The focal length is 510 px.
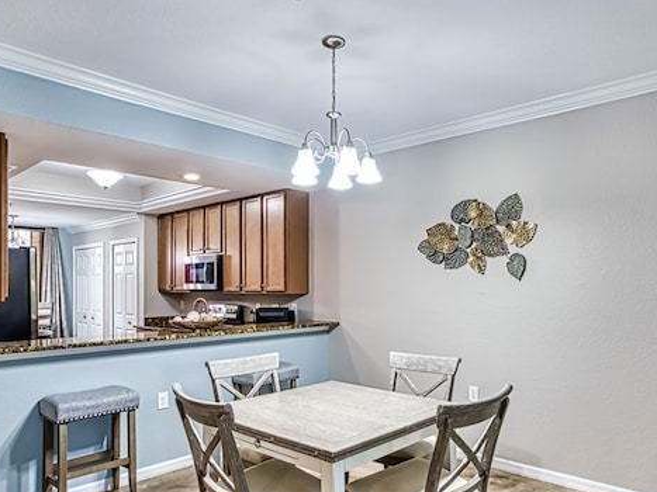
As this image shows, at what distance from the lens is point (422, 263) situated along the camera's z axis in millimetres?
3929

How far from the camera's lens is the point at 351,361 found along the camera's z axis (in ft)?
14.6

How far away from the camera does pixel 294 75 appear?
293 centimetres

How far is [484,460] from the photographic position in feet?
6.65

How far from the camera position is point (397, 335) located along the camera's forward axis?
4094mm

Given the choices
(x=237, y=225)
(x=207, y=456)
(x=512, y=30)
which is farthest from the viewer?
(x=237, y=225)

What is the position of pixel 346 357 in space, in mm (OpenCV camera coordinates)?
(167, 995, 4474)

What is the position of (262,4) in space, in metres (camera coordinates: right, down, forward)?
(-0.28, -1.02, 2.22)

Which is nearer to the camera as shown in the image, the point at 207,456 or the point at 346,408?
the point at 207,456

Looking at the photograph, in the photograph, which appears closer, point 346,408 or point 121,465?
point 346,408

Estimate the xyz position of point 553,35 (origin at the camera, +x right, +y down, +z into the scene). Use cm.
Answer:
(109, -101, 242)

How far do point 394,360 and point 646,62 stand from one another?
218 centimetres

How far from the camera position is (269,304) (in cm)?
548

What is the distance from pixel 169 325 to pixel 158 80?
11.3 feet

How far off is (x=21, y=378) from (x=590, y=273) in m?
3.40

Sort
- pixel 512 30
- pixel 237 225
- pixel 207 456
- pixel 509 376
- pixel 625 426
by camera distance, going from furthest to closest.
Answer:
pixel 237 225 > pixel 509 376 > pixel 625 426 > pixel 512 30 > pixel 207 456

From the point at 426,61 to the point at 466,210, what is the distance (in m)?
1.28

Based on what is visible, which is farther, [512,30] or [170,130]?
[170,130]

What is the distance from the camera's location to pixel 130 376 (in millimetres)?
3405

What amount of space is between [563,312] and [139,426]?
9.46ft

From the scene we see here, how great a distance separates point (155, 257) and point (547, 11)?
5745 mm

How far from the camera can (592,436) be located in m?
3.00

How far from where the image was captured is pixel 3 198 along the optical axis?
3.05 meters
